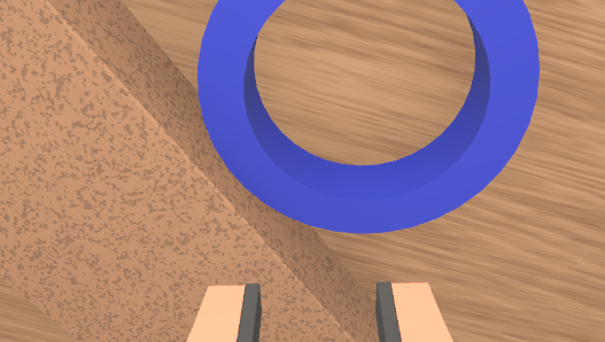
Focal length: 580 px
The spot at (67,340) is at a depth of 27.9 cm.
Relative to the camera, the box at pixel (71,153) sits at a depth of 18.1 cm.
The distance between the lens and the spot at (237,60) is 17.8 cm.
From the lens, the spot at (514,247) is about 23.5 cm away.
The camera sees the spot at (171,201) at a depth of 18.8 cm.
